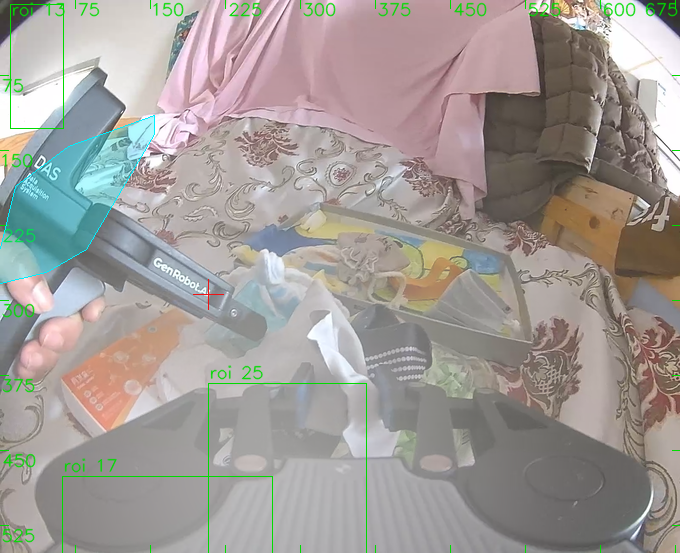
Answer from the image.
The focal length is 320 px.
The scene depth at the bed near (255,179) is 57.3 centimeters.
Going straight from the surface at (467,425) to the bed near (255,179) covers 59.6 centimeters.
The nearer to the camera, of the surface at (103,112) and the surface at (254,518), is the surface at (254,518).
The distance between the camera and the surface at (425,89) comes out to 85.5 centimeters.
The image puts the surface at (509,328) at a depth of 32.1 centimeters.
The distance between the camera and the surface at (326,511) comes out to 4.4 centimeters.
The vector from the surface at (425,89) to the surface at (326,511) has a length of 111.6 centimeters.
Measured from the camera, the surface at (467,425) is 8.3 centimeters away.
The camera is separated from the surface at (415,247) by 51.3 centimeters.
